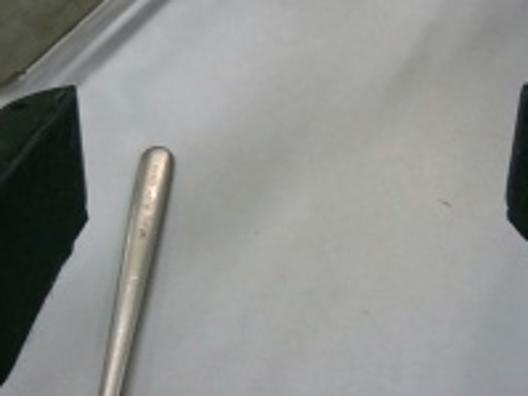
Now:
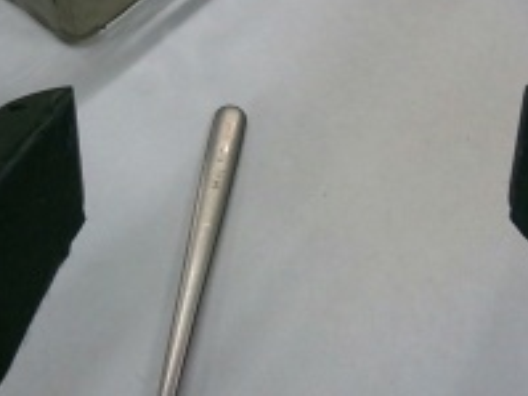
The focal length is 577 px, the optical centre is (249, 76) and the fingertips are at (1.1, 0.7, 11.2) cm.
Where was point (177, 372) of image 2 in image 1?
out of view
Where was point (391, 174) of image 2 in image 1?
[324, 204]
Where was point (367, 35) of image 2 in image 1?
[298, 58]
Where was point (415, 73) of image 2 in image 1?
[347, 94]
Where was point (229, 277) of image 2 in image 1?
[161, 331]
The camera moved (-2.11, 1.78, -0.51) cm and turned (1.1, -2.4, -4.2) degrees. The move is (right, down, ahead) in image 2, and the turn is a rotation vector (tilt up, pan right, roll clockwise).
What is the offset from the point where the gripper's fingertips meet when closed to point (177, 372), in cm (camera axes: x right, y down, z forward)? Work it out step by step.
In image 1: out of view, so can't triangulate
Depth by eye ≈ 17.7 cm
Right of the camera = (x - centre x) · depth / focal length = (177 - 249) · 17.7 / 577 = -2.2 cm
Down from the camera = (y - centre y) · depth / focal length = (372 - 76) · 17.7 / 577 = 9.1 cm
Offset = (right, down, depth) - fingertips = (-2.2, 9.1, 17.7) - (1.1, 0.7, 11.2) = (-3.3, 8.4, 6.5) cm
Would closing now pinch that exact spot? no
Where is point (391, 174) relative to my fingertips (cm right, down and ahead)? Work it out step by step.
In image 1: (324, 204)
Lens distortion: small
With the camera's turn undone = (324, 204) rotated by (-1.1, 2.4, 4.2) degrees = (339, 223)
Shift in x = 339 - 391 = -52 px
Pixels from centre = 339 - 249 = 90 px
Depth = (focal length · move right - pixels from centre · move ahead) / shift = (577 · (-2.11) - 90 · (-0.51)) / (-52) = (-1217.47 - (-45.9)) / (-52) = -1171.57 / (-52) = 22.5 cm
Right of the camera = (x - centre x) · depth / focal length = (391 - 249) · 22.5 / 577 = 5.5 cm
Down from the camera = (y - centre y) · depth / focal length = (174 - 76) · 22.5 / 577 = 3.8 cm
Offset = (right, down, depth) - fingertips = (5.5, 3.8, 22.5) - (1.1, 0.7, 11.2) = (4.4, 3.1, 11.3) cm
Would closing now pinch that exact spot? no
